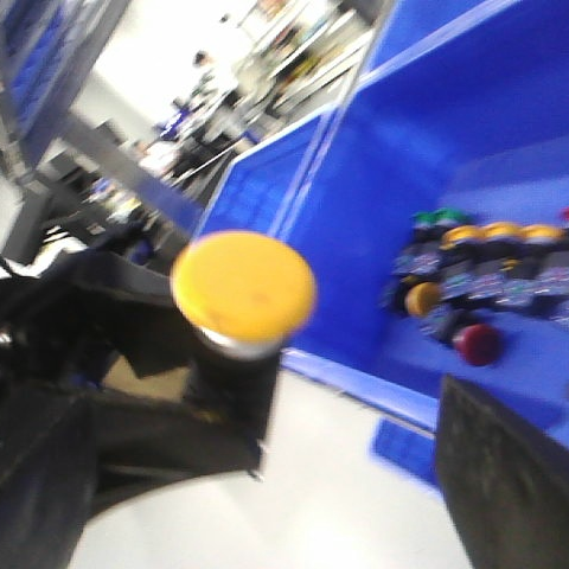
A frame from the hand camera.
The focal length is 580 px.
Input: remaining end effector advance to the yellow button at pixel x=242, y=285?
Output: about 0.037 m
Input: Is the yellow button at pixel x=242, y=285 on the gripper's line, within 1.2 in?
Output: yep
